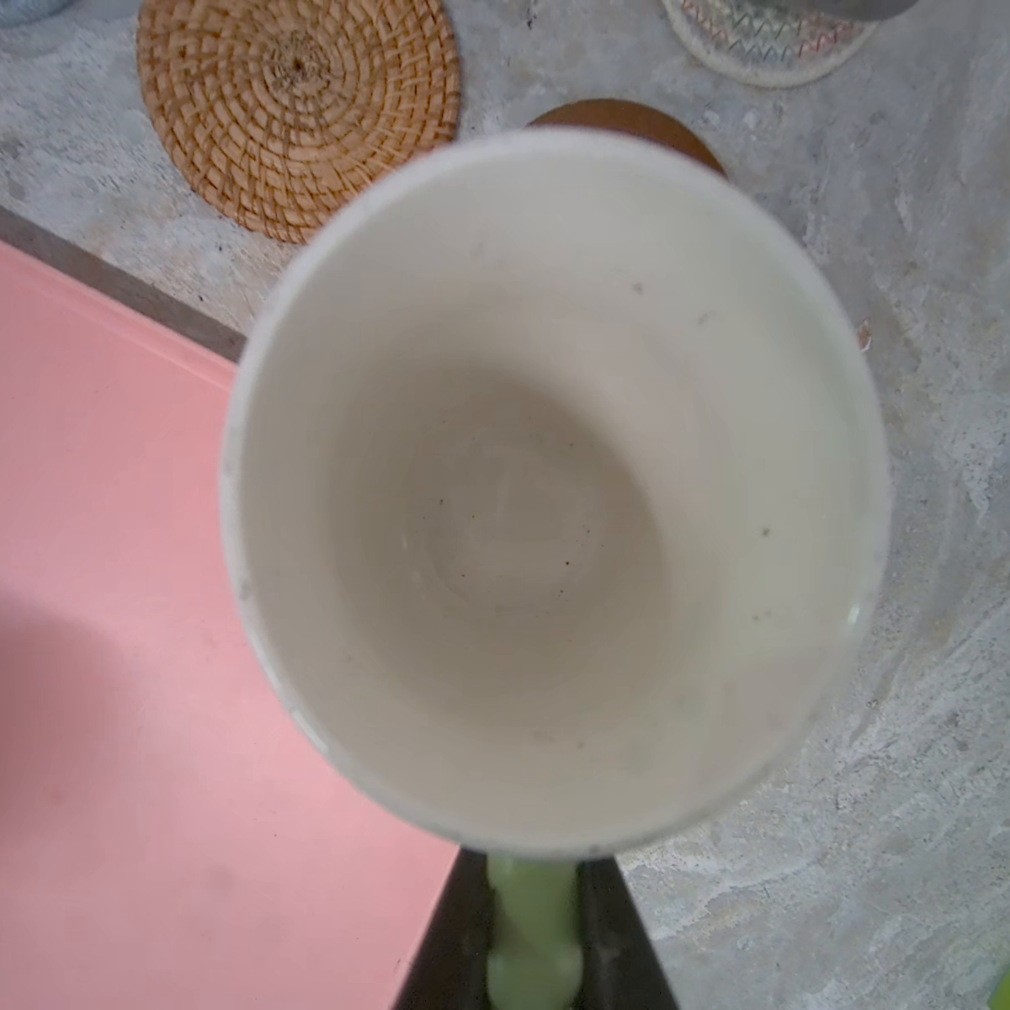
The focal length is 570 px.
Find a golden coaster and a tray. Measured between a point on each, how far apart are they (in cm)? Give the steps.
Golden coaster: pixel (298, 114), depth ≈ 19.8 cm
Tray: pixel (3, 438), depth ≈ 19.8 cm
Gap in the image plane ≈ 14.7 cm
Depth gap = 19.8 - 19.8 = 0.0 cm
Distance = √(gap in the image plane² + depth gap²) = √(14.7² + 0.0²) = 14.7 cm
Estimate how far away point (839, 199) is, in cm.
23.1
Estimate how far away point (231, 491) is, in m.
0.064
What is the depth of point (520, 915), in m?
0.076
